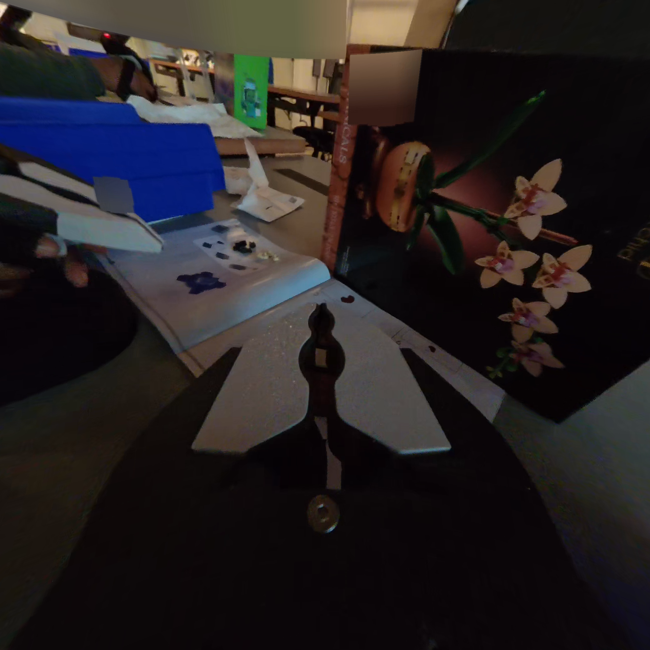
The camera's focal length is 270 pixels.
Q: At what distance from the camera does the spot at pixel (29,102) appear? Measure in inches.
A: Approximately 13.6 inches.
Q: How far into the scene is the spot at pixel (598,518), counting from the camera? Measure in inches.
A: About 6.2 inches from the camera.
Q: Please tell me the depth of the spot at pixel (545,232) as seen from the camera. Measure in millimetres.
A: 161 millimetres, roughly.
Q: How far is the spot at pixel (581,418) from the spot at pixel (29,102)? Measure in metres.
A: 0.685 metres or so.
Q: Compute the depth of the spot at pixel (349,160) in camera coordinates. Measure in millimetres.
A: The camera is 239 millimetres from the spot at pixel (349,160).
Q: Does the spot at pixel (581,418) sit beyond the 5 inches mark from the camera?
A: yes
